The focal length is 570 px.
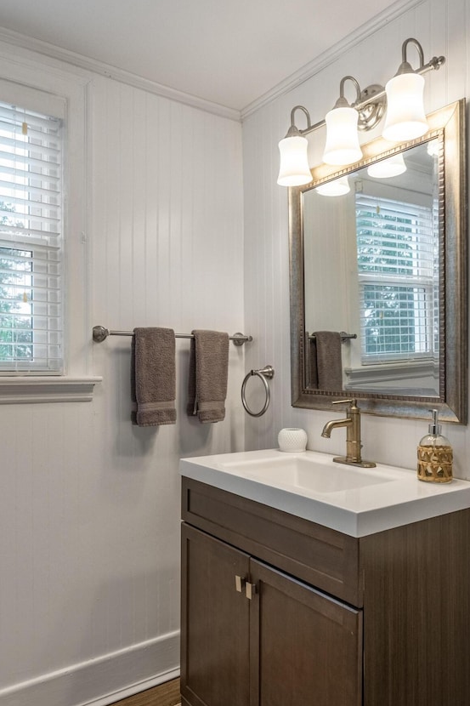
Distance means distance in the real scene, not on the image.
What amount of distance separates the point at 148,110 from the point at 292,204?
681 mm

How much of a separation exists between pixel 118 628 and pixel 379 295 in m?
1.51

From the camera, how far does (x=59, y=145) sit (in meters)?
2.01

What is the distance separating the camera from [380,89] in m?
1.77

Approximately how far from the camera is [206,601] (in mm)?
1740

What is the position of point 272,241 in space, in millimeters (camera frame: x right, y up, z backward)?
(152, 453, -2278)

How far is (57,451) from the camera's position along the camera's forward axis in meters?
1.98

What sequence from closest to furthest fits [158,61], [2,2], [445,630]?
1. [445,630]
2. [2,2]
3. [158,61]

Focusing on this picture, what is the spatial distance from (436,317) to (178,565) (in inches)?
54.7

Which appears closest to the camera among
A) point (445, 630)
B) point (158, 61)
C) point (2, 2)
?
point (445, 630)

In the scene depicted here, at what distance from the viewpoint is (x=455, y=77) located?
1551 mm

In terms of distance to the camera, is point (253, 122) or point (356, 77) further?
point (253, 122)

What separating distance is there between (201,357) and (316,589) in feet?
3.46

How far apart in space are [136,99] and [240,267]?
782 mm

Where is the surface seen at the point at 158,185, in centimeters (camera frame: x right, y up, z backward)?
(-30, 66, -222)

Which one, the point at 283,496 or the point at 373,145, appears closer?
the point at 283,496

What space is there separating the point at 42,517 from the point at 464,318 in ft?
4.91

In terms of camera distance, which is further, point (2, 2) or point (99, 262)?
point (99, 262)

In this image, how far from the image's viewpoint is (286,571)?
1.43 m

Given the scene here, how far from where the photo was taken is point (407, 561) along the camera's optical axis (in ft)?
4.28

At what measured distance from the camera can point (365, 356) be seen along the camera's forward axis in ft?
6.03

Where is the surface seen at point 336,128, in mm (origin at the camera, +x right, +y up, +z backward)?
(307, 679, -1694)

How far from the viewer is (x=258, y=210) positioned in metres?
2.35
